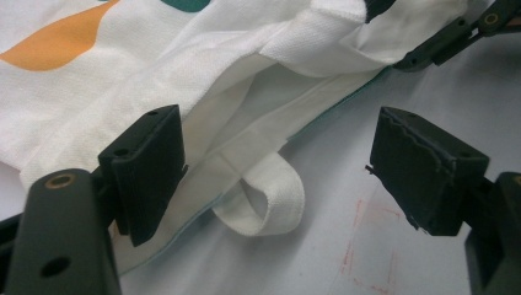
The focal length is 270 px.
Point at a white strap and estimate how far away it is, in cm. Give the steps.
Location: (272, 177)
Edges: (238, 232), (296, 173)
Span in pixels = sqrt((296 - 238)^2 + (232 - 173)^2) = 83 px
Actual span ≈ 4.4 cm
Distance = focal length * actual span / span in pixels = 270 * 4.4 / 83 = 14.3 cm
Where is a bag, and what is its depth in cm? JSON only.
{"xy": [256, 63], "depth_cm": 12.6}
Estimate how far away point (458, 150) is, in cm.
7.3
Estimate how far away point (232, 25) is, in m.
0.153
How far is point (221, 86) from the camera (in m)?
0.124
